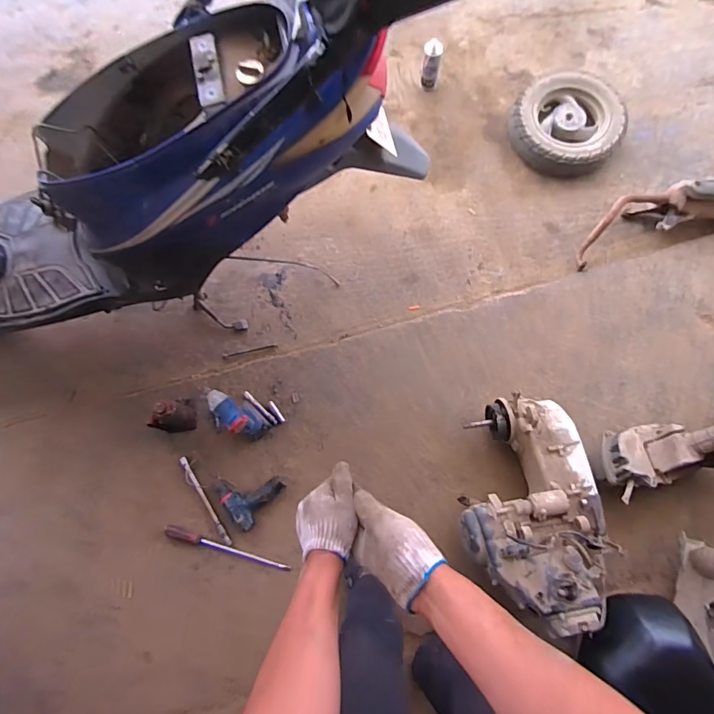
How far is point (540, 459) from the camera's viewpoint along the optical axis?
1.236m

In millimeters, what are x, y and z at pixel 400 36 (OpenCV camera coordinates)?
(177, -1318, 1838)

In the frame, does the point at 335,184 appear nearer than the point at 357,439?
No

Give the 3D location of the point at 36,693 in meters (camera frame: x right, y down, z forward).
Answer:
(-0.902, 0.947, 1.257)

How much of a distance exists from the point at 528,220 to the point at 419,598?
1.483 m

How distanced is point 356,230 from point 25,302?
3.501 feet

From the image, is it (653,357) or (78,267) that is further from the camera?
(653,357)

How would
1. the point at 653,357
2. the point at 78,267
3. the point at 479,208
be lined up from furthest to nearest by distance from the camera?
the point at 479,208 → the point at 653,357 → the point at 78,267

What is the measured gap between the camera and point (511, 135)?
1685mm

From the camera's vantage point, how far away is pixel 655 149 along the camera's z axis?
1.699m

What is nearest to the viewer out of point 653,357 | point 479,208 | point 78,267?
point 78,267

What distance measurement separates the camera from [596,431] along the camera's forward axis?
1.405 metres

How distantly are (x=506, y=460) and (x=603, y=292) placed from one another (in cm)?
68.1

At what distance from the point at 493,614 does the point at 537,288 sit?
1.298 m

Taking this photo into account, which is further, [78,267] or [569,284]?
[569,284]

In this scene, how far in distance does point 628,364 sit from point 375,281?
884 millimetres

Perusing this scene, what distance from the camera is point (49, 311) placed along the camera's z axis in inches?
50.65

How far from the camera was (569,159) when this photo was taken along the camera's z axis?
157.0 cm

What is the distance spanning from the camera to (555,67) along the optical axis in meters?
1.777

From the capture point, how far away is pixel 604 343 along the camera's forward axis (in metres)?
1.479

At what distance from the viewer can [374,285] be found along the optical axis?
5.225 feet

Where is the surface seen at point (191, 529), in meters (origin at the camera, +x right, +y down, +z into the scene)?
(-0.506, 0.528, 1.366)

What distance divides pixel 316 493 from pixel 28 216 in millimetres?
1334
